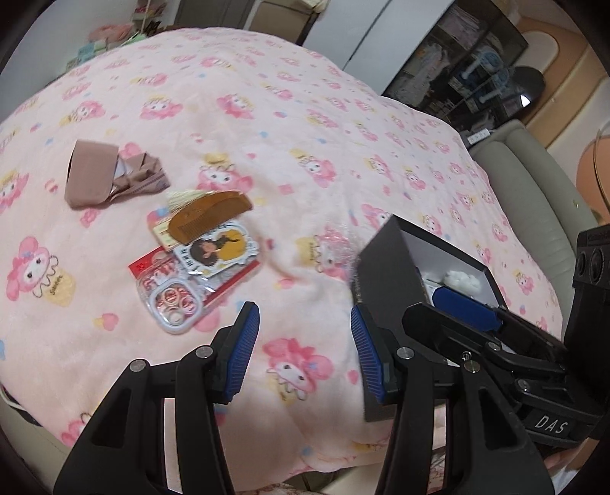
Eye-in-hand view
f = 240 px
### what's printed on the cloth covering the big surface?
it has pink cartoon characters with little hearts scattered around on a pale pink background.

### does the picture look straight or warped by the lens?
it looks warped, with a wide fisheye-style bend and dark corners.

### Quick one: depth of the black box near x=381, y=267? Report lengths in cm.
Looks like 28.8 cm.

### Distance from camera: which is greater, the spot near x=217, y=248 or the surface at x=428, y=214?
The surface at x=428, y=214 sits farther back.

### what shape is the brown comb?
it's a curved shape, a bit like a half moon, with rounded ends.

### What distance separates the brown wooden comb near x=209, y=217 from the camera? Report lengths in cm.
It's about 27.8 cm away.

